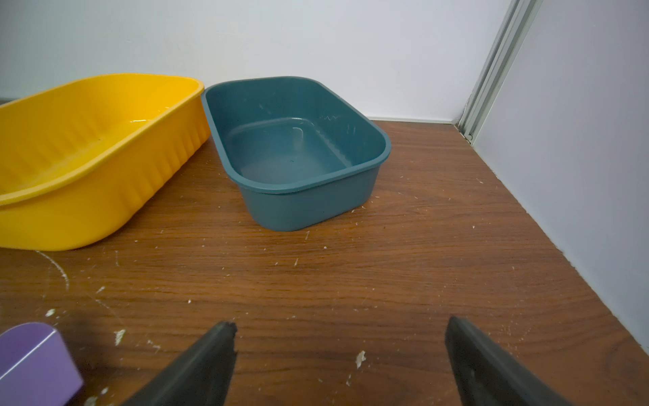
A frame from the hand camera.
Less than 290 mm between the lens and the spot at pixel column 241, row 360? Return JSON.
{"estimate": true}
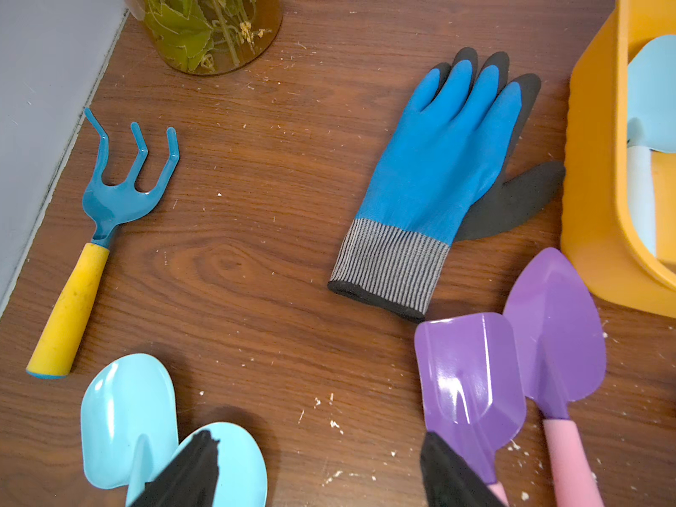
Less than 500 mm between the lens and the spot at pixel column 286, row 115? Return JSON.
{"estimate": true}
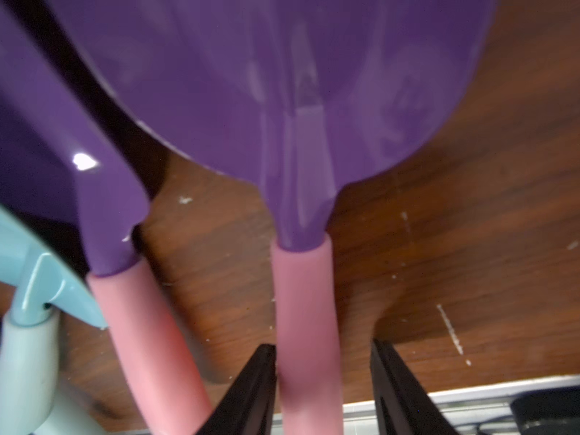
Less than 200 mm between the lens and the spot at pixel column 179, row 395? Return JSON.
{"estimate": true}
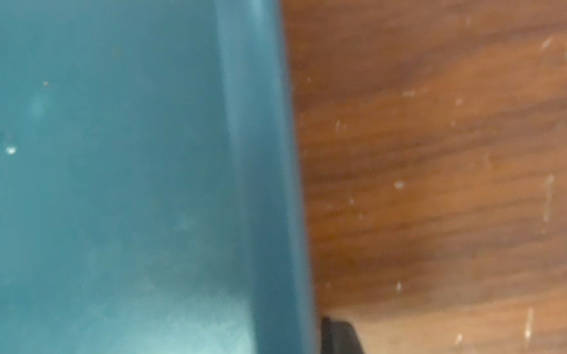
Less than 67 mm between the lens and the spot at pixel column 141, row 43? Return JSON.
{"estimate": false}
